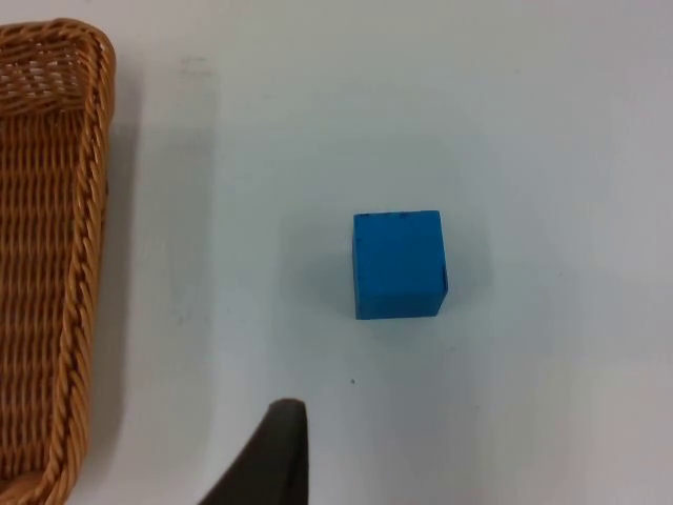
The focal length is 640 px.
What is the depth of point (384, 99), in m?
0.456
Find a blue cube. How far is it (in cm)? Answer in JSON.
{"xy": [400, 264], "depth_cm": 35.0}
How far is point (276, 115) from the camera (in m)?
0.452
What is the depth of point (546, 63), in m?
0.467
